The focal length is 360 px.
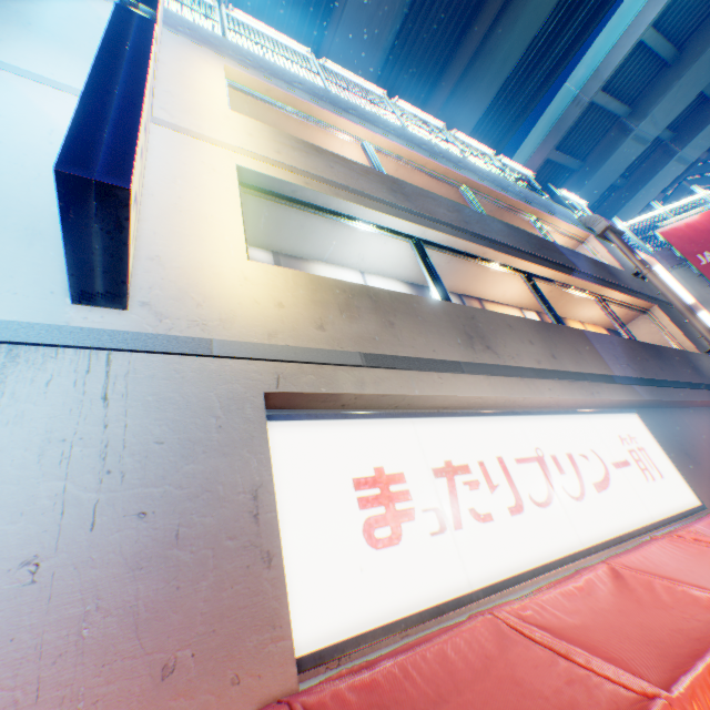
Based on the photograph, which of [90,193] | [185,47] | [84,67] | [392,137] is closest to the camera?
[90,193]

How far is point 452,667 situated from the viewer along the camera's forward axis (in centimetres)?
175

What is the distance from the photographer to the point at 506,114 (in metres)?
22.5

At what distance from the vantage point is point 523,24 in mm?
17203

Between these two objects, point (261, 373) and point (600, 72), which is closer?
point (261, 373)

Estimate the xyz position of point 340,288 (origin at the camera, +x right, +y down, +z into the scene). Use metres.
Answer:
(-0.15, -0.67, 3.62)

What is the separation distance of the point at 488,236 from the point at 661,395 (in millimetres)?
4025

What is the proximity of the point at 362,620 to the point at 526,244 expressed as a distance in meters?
7.56

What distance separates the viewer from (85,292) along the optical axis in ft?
7.19

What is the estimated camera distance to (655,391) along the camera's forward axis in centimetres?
602

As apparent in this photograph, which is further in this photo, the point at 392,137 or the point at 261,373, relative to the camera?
the point at 392,137

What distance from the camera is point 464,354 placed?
156 inches

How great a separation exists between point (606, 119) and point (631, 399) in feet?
87.3

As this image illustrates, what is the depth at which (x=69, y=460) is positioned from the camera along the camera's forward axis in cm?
177

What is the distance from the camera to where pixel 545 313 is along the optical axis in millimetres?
8523

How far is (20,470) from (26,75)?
384cm

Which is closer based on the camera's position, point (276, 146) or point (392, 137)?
point (276, 146)

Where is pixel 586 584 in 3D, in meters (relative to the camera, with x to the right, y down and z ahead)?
(1.65, 1.63, 2.53)

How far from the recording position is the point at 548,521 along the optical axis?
11.1 feet

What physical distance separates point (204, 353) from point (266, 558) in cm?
137

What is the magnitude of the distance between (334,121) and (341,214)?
3080mm

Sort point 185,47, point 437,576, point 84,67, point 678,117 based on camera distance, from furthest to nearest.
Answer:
point 678,117 → point 185,47 → point 84,67 → point 437,576

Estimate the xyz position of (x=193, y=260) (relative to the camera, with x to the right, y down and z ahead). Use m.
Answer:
(-1.33, -0.78, 2.93)
